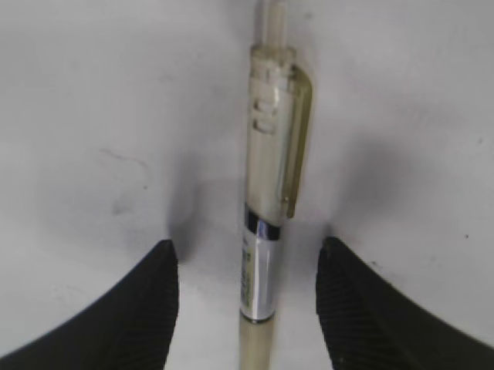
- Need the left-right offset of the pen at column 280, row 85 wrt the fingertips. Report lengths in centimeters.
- 0.9 cm to the right, more or less.
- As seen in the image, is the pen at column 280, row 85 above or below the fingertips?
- In the image, the pen at column 280, row 85 is above the fingertips.
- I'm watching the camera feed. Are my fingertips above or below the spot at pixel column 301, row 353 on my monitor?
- The fingertips appear above the spot at pixel column 301, row 353 in the image.
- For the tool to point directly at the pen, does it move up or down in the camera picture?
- Go up to aim at the pen.
